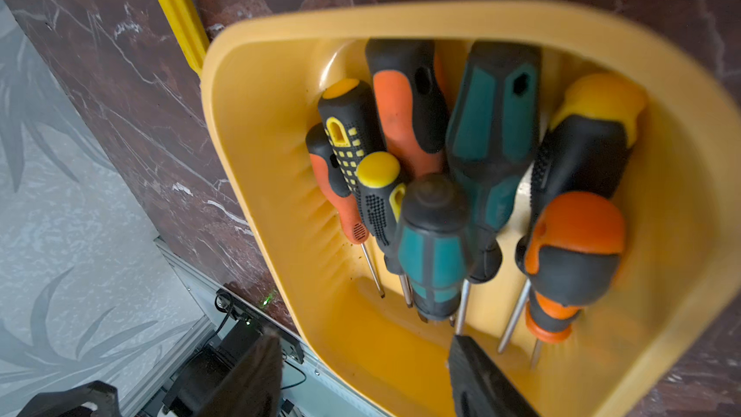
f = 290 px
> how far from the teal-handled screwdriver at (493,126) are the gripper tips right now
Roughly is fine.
approx. 79 mm
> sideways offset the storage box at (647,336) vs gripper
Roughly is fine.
right 71 mm
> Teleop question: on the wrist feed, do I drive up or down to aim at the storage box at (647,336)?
up
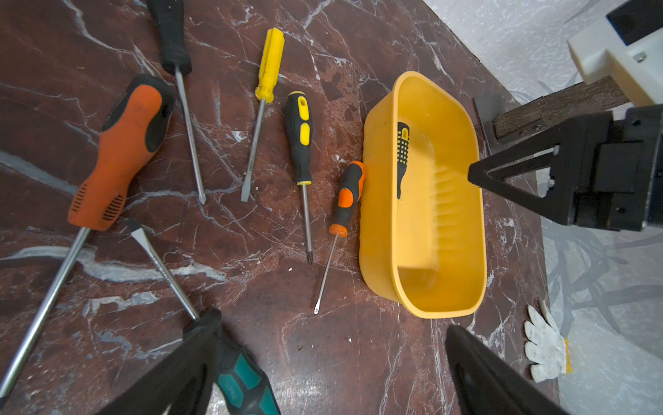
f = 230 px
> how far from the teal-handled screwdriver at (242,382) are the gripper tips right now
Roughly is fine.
approx. 109 mm
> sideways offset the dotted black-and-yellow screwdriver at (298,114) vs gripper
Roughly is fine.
left 29 mm
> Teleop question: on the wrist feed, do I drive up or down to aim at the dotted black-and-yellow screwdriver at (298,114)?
up
